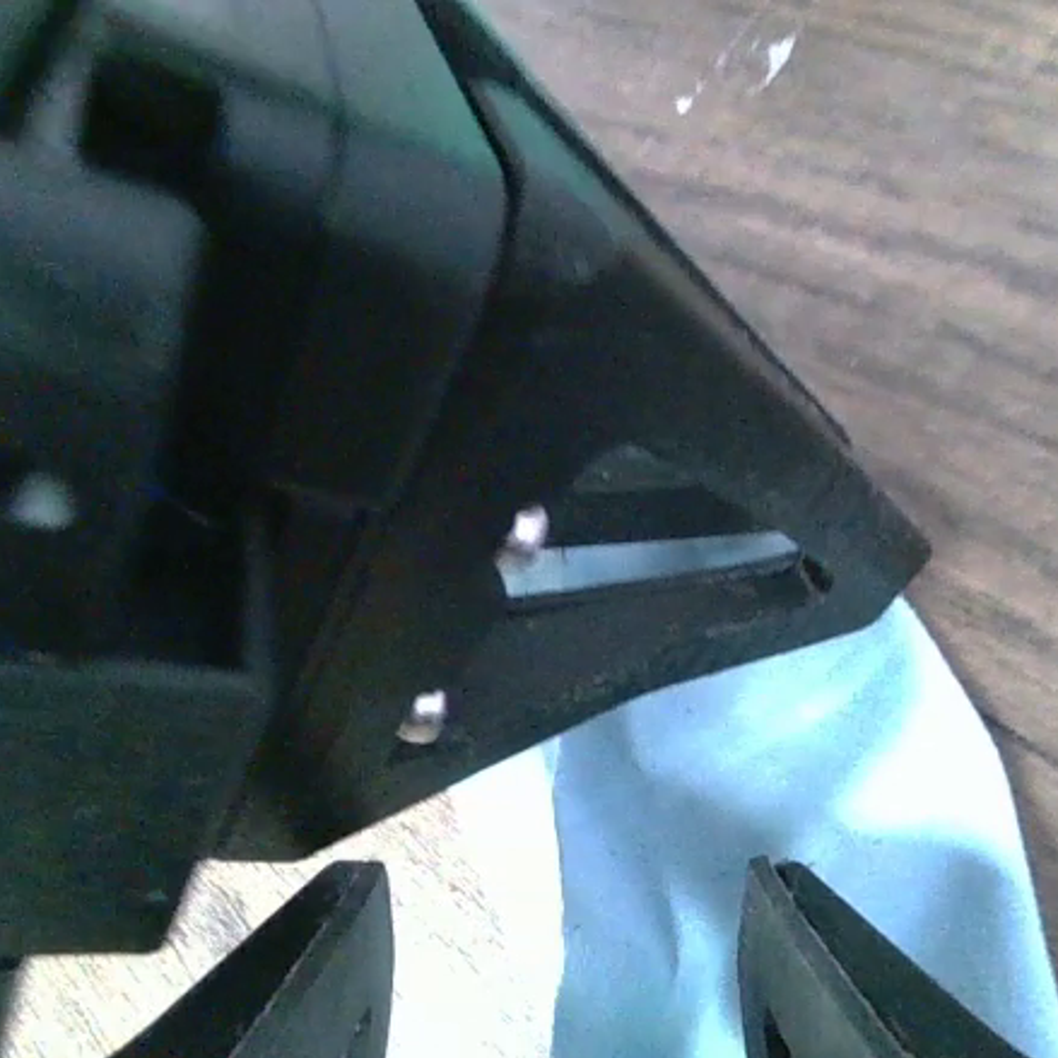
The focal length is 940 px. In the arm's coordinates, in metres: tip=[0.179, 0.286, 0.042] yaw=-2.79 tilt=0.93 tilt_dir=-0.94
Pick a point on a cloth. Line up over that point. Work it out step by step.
Cloth: pixel (839, 757)
Going straight down, the gripper lands at: (565, 917)
Error right in the image ~ 0.026 m
Error up in the image ~ 0.020 m
Image right, in the arm's axes = (cos(yaw), sin(yaw)) = (cos(-2.79), sin(-2.79)) = (-0.939, -0.344)
Image up, in the arm's axes = (-sin(yaw), cos(yaw)) = (0.344, -0.939)
Move = error right * image right + error up * image up = 0.026 * (-0.939, -0.344) + 0.020 * (0.344, -0.939) = (-0.018, -0.028) m
New position = tip + move = (0.179, 0.286) + (-0.018, -0.028) = (0.161, 0.258) m
Distance to move = sqrt((-0.018)**2 + (-0.028)**2) = 0.033 m
Lined up already (within 0.02 m)? 0.033 >= 0.02, so no
